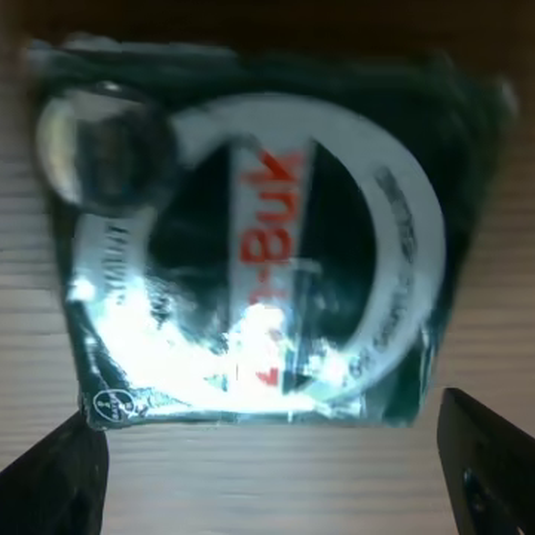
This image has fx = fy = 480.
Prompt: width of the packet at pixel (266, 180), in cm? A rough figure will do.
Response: roughly 6 cm

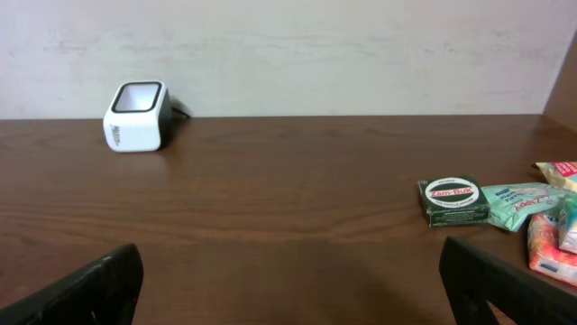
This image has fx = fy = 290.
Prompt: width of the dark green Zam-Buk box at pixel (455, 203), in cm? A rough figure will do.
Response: roughly 7 cm

